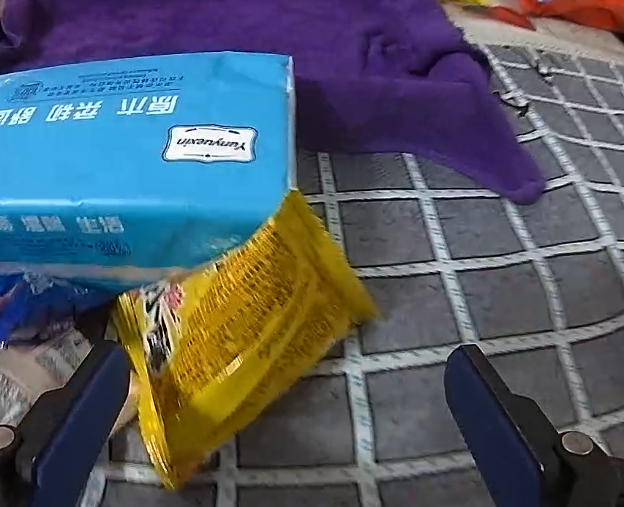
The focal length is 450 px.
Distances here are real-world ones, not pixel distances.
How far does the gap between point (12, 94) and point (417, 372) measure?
18.8 centimetres

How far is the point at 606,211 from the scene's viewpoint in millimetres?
196

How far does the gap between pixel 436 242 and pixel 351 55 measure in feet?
0.487

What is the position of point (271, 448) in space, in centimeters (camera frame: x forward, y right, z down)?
(13.1, -1.2, 6.1)

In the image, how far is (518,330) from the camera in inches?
6.21

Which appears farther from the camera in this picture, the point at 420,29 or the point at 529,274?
the point at 420,29

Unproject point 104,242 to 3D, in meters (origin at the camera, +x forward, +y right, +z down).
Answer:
(0.128, -0.064, -0.003)

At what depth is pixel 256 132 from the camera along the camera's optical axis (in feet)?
0.440

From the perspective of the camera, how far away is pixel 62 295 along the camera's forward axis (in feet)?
0.427

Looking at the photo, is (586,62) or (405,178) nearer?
(405,178)

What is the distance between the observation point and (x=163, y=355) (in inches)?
4.68

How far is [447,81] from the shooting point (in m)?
0.208

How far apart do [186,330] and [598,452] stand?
0.099 metres

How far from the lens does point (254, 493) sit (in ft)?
0.396

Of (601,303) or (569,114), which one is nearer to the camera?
(601,303)

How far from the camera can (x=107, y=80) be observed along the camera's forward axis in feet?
0.483

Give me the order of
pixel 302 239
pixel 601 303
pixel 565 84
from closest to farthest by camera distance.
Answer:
1. pixel 302 239
2. pixel 601 303
3. pixel 565 84

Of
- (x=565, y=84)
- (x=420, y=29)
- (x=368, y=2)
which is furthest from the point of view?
(x=368, y=2)

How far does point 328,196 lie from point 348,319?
2.75 inches

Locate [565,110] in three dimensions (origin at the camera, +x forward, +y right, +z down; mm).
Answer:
(248, 166, -90)

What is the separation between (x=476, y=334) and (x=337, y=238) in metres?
0.067

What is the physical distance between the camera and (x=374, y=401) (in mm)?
142

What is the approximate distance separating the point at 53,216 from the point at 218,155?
0.054m
